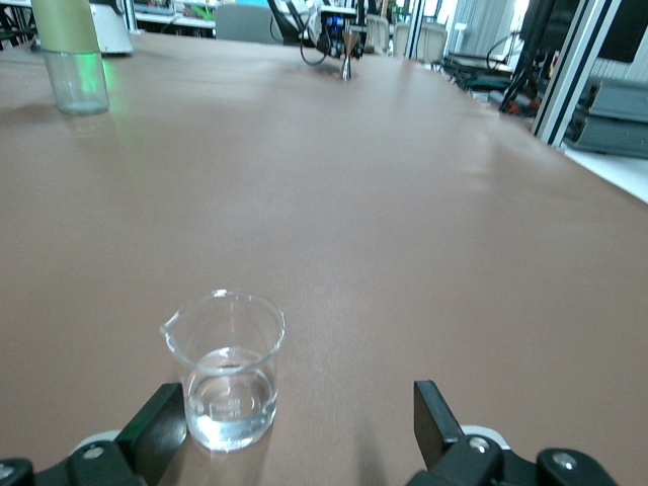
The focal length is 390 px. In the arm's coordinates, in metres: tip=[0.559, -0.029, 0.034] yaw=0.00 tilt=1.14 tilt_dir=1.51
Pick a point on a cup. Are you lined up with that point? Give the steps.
Cup: pixel (224, 338)
Where the gripper would land if it went straight down: (294, 443)
Gap right in the image: about -0.046 m
Gap up in the image: about 0.063 m
Image right, in the arm's axes = (cos(yaw), sin(yaw)) = (cos(0.00), sin(0.00)) = (1.000, 0.000)
Image up, in the arm's axes = (-sin(yaw), cos(yaw)) = (0.000, 1.000)
Move = gap right * image right + gap up * image up = -0.046 * (1.000, 0.000) + 0.063 * (0.000, 1.000) = (-0.046, 0.063) m
Goal = tip + move = (0.559, -0.029) + (-0.046, 0.063) = (0.513, 0.034) m
Length of the move = sqrt((-0.046)^2 + 0.063^2) = 0.078 m
Lined up (within 0.02 m)? 0.078 >= 0.02, so no
